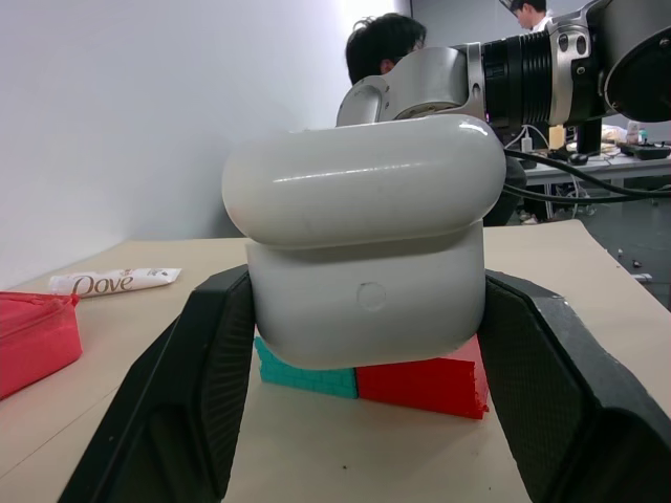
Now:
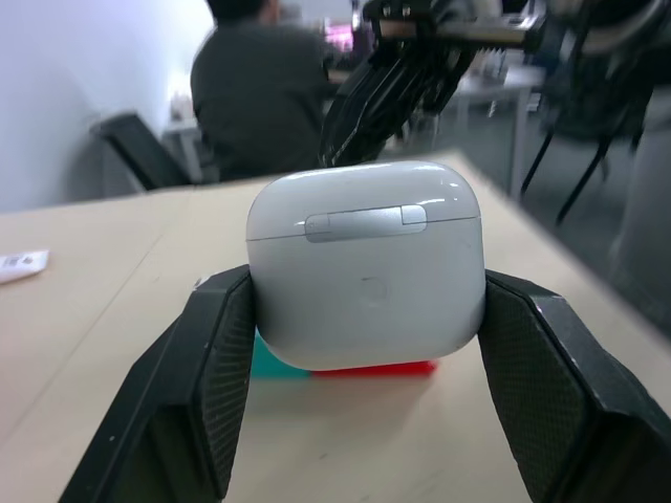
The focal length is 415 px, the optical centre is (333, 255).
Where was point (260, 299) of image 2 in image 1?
on the gripper
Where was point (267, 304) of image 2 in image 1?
on the gripper
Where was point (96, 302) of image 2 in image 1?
hidden
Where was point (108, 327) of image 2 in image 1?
hidden
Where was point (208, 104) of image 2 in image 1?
hidden
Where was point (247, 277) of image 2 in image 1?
on the gripper
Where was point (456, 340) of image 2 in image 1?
on the gripper
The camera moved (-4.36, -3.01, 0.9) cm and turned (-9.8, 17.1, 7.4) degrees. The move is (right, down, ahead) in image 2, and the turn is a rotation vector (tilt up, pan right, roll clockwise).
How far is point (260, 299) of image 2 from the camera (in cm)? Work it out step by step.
Same point in image 1: it moves with the camera, so can't triangulate
Estimated depth: about 9.4 cm
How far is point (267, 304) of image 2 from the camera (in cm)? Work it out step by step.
Same point in image 1: it moves with the camera, so can't triangulate
Estimated depth: about 9.3 cm
